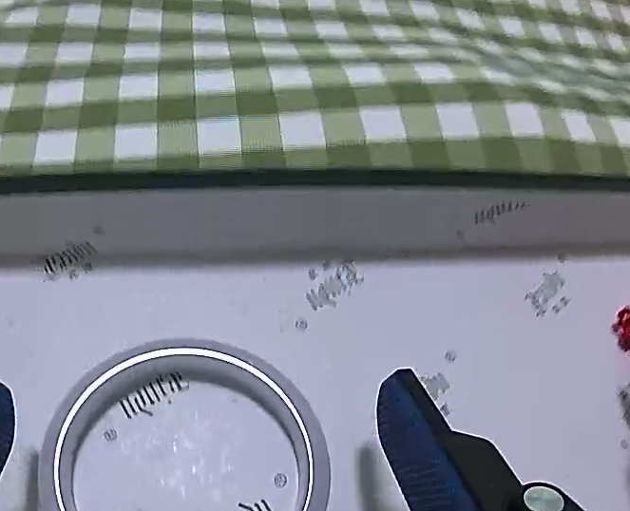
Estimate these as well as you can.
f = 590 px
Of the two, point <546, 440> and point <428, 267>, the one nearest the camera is point <546, 440>.
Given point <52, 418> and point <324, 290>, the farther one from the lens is point <324, 290>.
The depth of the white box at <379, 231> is 0.167 m.
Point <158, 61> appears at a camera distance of 0.219 m.
